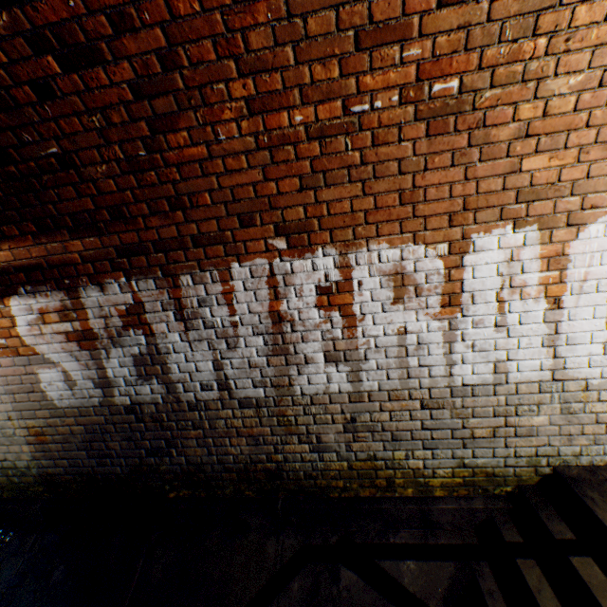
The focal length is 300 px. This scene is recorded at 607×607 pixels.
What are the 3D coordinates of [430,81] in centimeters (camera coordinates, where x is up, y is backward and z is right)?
(120, -163, 68)

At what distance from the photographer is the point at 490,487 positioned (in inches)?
98.8

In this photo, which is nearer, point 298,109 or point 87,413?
point 298,109

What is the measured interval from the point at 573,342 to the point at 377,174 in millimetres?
1817

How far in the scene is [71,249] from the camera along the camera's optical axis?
2354 millimetres

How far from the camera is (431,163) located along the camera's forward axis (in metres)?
1.87

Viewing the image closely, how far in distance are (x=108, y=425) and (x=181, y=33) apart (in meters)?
3.07

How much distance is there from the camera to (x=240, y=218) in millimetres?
2127

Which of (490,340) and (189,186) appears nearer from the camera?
(189,186)

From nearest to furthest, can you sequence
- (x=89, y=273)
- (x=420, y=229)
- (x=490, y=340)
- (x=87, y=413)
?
(x=420, y=229), (x=490, y=340), (x=89, y=273), (x=87, y=413)

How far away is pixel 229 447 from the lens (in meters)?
2.73

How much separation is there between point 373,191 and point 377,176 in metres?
0.09

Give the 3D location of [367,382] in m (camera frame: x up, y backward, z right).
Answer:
(-0.63, -2.41, 0.51)

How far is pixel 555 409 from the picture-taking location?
7.48 feet

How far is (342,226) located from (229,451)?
7.21ft

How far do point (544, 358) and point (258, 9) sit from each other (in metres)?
2.76

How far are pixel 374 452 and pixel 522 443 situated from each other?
3.76 feet

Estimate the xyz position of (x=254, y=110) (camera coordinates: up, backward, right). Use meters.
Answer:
(1.12, -1.76, -0.28)

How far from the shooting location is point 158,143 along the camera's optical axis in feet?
6.23

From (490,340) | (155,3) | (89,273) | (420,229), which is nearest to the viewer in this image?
(155,3)

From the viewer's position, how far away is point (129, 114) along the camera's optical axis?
1.80 meters

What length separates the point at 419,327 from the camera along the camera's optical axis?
7.38 feet
